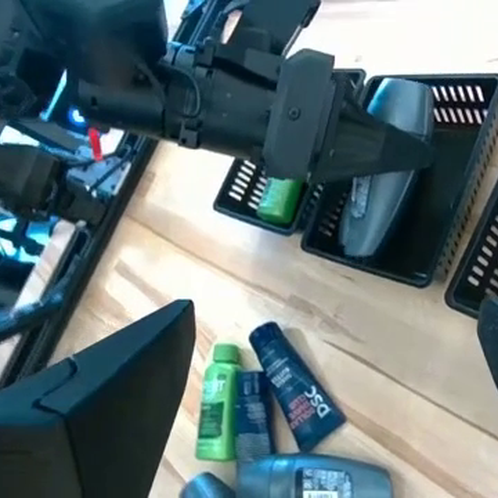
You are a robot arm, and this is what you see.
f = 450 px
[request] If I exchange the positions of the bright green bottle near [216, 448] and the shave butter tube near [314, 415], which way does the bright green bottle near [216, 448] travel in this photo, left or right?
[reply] Right
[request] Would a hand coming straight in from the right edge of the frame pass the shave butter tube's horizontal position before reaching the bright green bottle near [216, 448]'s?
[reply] Yes
